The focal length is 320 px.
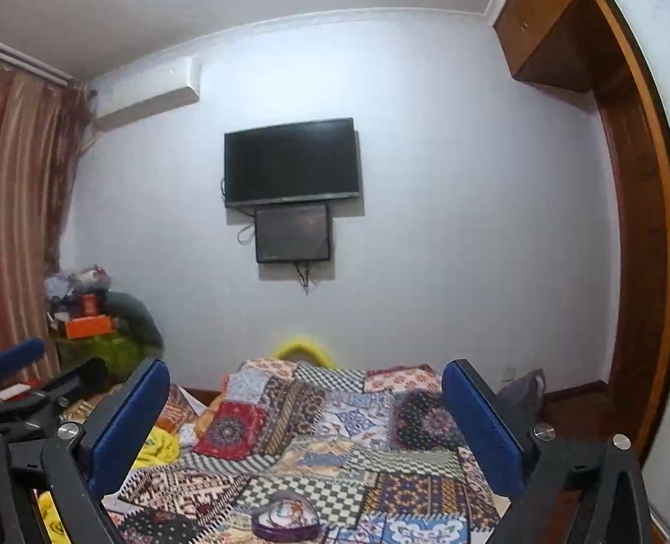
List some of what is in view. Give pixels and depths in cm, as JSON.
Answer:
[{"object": "yellow cloth", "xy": [158, 444], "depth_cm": 69.5}]

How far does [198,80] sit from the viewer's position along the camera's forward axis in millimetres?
1674

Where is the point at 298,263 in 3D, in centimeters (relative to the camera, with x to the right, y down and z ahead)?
(-19.3, -4.5, 172.2)

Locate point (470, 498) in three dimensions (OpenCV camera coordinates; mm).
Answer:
(253, 398, 434)

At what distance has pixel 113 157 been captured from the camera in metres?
1.788

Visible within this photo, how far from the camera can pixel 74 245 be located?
1.834 m

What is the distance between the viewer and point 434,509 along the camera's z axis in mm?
414

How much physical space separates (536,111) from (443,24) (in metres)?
0.805

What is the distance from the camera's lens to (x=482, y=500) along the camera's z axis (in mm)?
437

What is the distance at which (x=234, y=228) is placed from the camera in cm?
173.9

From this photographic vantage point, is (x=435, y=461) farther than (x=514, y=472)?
Yes

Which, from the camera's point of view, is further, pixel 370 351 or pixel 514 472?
pixel 370 351

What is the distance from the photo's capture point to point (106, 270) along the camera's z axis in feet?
5.944

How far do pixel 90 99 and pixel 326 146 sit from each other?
6.608 ft

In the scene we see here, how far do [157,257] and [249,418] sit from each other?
1378 millimetres

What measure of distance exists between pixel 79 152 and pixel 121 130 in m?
0.440

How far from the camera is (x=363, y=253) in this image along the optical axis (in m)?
1.690

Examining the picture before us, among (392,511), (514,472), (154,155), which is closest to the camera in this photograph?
(514,472)
